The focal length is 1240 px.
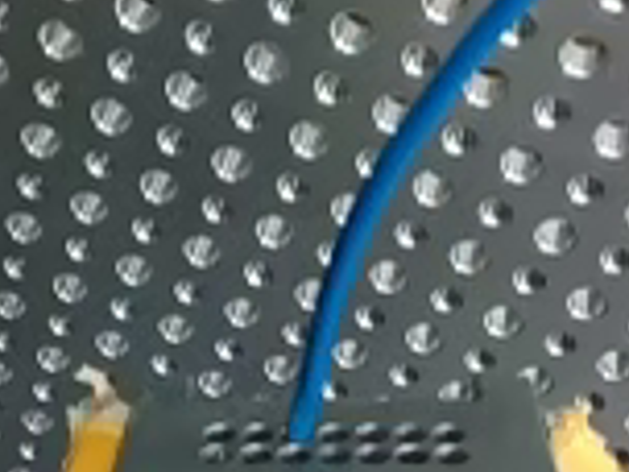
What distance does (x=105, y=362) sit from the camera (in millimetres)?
327

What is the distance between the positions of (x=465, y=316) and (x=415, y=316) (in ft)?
0.039

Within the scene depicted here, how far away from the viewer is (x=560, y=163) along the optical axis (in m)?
0.257

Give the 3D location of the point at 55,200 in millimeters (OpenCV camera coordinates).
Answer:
(-61, -8, 294)

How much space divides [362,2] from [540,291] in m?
0.080

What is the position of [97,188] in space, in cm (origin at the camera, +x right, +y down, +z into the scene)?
(-5.0, -1.1, 28.9)

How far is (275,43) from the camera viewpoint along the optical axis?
0.254m

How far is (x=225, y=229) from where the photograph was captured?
0.288 metres

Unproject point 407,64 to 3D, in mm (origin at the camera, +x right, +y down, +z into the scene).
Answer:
(19, -34, 251)

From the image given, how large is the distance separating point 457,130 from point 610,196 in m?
0.035

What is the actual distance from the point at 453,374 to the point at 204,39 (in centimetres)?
10.3

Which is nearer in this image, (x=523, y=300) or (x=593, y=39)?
(x=593, y=39)

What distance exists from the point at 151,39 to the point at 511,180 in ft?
0.265

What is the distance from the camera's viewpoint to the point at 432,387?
0.306 meters

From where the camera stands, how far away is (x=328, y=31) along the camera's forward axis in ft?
0.817

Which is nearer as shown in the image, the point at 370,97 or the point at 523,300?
the point at 370,97

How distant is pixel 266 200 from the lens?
280 mm

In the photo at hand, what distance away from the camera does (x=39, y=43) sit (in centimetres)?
26.6

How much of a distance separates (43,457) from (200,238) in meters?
0.104

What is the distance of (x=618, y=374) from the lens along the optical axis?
29.2cm
